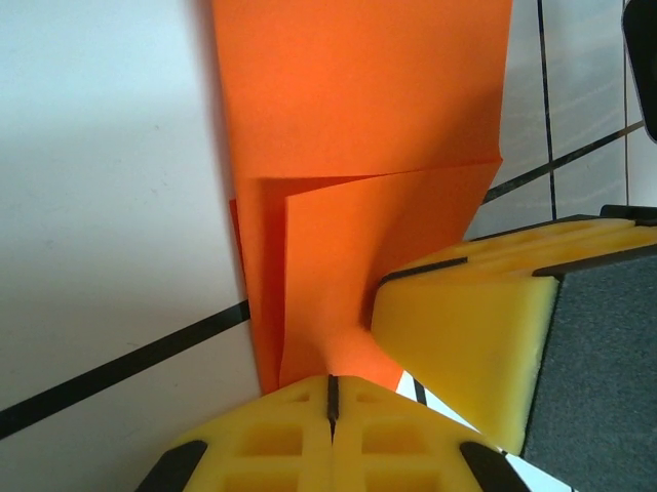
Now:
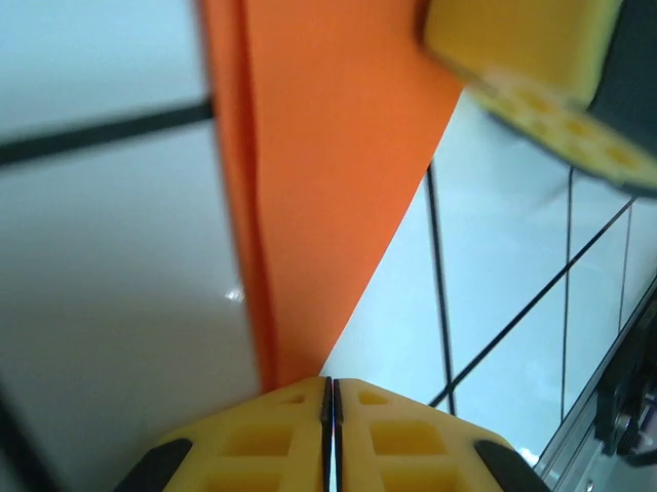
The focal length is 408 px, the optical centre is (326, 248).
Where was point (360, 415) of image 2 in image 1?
on the gripper
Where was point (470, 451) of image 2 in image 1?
on the gripper
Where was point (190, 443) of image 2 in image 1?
on the gripper
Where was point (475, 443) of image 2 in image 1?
on the gripper
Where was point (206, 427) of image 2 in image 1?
on the gripper
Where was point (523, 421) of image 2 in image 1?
out of view
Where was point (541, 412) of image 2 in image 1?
out of view
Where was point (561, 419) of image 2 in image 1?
out of view
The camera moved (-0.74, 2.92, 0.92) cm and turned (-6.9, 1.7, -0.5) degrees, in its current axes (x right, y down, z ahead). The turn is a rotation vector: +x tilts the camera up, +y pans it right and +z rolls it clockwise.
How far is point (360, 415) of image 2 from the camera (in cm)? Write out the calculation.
Match in image 1: it moves with the camera, so can't triangulate
Estimated depth ≈ 7.2 cm
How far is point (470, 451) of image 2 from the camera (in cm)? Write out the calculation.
Match in image 1: it moves with the camera, so can't triangulate
Estimated depth ≈ 6.1 cm
